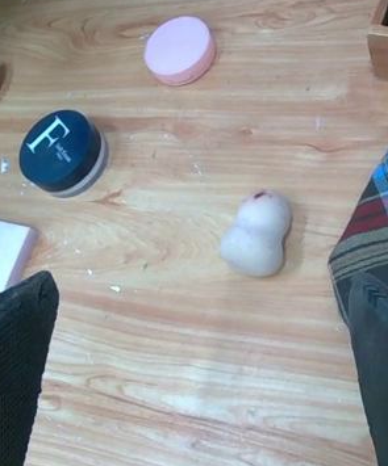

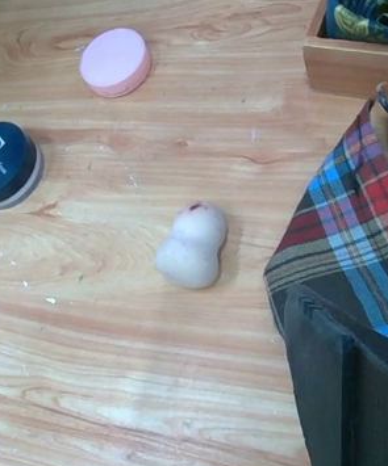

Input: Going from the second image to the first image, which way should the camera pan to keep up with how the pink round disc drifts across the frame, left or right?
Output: Right.
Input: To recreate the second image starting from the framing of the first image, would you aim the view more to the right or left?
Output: Right.
